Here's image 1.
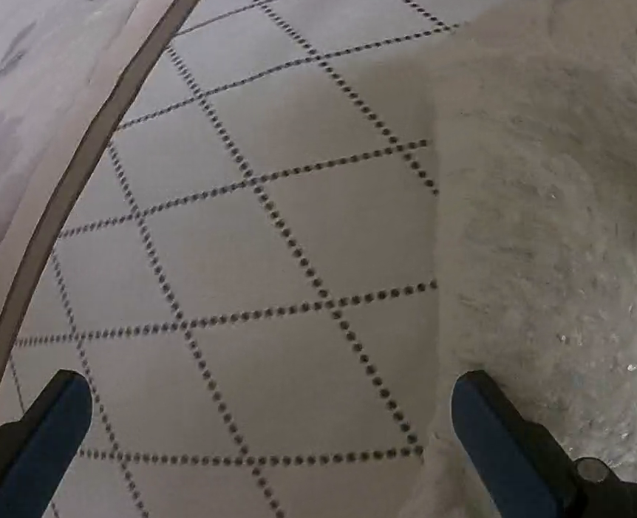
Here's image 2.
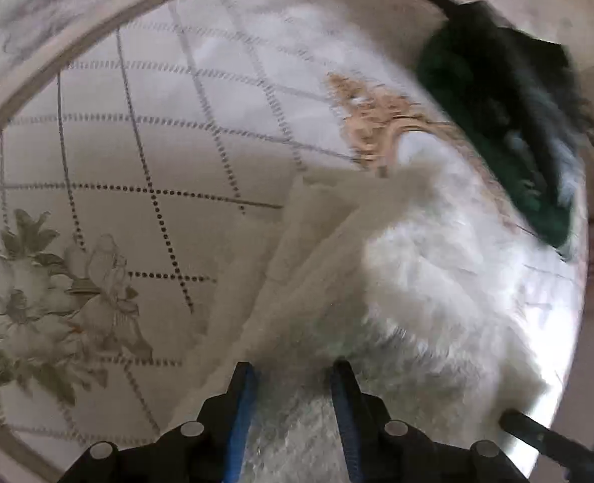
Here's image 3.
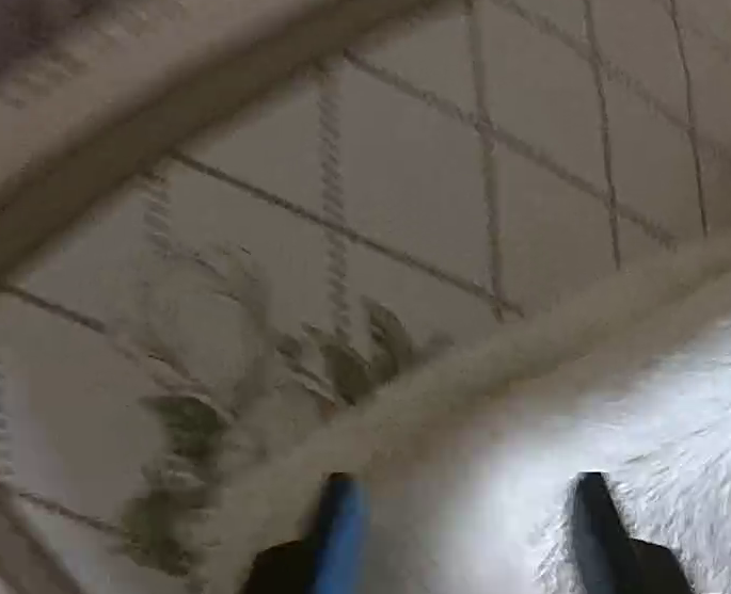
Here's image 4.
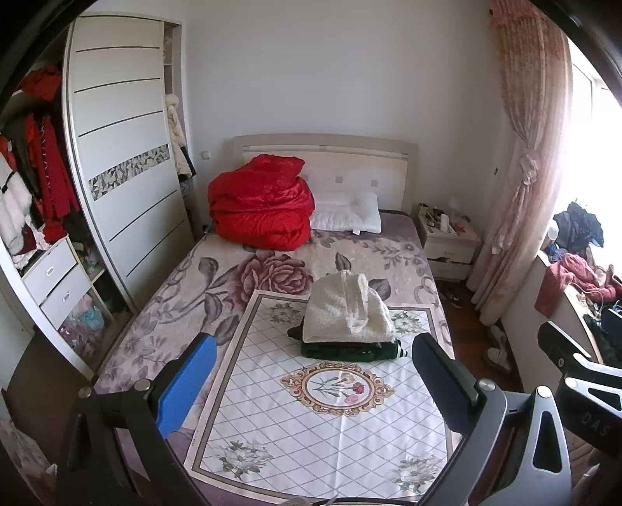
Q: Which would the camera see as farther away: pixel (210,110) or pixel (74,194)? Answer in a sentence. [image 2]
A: Seen from the camera, of pixel (210,110) and pixel (74,194) the further one is pixel (210,110).
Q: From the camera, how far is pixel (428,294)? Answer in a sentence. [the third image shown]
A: Pixel (428,294) lies at roughly 23.6 centimetres from the camera.
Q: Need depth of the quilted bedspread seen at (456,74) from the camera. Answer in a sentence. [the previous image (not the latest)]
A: The camera sees the quilted bedspread seen at (456,74) at a depth of 24.9 centimetres.
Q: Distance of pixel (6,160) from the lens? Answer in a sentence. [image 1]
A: Pixel (6,160) has a depth from the camera of 28.1 centimetres.
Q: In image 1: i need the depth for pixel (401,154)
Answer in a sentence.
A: The distance between the lens and pixel (401,154) is 18.5 centimetres.
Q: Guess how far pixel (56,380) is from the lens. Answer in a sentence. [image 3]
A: Pixel (56,380) appears at a camera distance of 19.7 centimetres.
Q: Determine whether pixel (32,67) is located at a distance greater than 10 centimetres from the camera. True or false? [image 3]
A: true
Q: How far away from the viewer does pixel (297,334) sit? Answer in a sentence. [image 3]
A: The distance from the camera to pixel (297,334) is 22.1 centimetres.
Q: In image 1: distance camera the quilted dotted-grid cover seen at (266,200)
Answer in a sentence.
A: The distance between the camera and the quilted dotted-grid cover seen at (266,200) comes out to 19.7 centimetres.
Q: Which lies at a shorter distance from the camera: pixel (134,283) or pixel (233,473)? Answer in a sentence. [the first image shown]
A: Between pixel (134,283) and pixel (233,473), the one more in the foreground is pixel (233,473).
